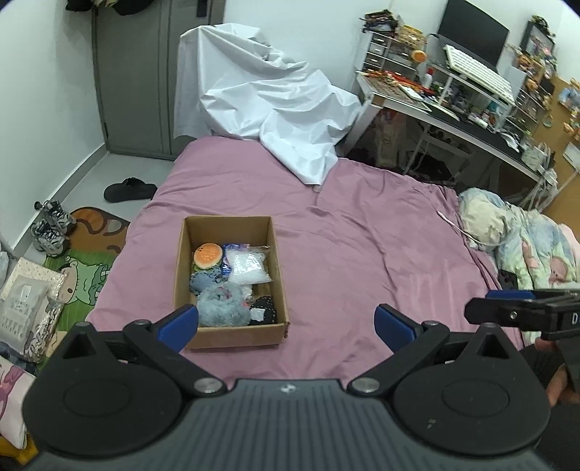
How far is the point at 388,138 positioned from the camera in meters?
1.034

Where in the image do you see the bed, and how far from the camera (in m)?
(363, 254), 0.555 m

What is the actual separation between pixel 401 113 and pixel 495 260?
69.7 cm

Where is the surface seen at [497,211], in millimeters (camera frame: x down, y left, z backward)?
(-91, -623, -619)

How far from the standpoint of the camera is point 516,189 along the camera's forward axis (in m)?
0.987

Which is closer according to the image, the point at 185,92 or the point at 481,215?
the point at 481,215

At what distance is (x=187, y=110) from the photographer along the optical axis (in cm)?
83.8

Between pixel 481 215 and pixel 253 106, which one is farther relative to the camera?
pixel 253 106

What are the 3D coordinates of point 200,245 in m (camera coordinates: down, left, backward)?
(0.006, 0.162, -0.487)

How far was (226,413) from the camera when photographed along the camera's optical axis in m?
0.049

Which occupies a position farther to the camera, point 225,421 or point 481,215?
point 481,215

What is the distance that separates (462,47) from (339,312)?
1.200 m

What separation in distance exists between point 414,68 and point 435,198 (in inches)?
21.81

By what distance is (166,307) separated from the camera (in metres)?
0.417

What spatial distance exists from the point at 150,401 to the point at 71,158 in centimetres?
165.7

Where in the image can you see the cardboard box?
(232, 279)

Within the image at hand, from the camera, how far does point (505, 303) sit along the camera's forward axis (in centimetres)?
13.0

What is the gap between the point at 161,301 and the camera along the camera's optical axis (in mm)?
422

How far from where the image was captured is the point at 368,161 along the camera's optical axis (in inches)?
46.88
